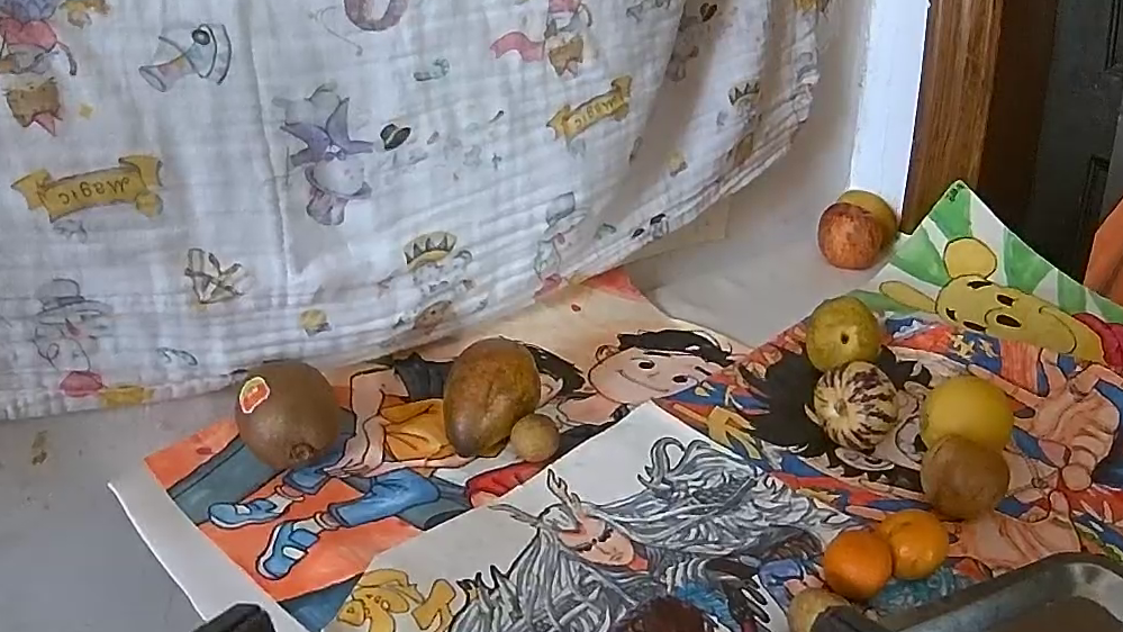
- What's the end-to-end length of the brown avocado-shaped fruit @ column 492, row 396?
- About 0.068 m.
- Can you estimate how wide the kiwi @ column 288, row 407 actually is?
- About 0.057 m.
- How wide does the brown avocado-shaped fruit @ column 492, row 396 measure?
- About 0.048 m.
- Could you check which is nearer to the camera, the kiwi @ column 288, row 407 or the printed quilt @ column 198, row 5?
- The printed quilt.
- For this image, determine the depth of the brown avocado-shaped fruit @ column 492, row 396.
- About 0.446 m.
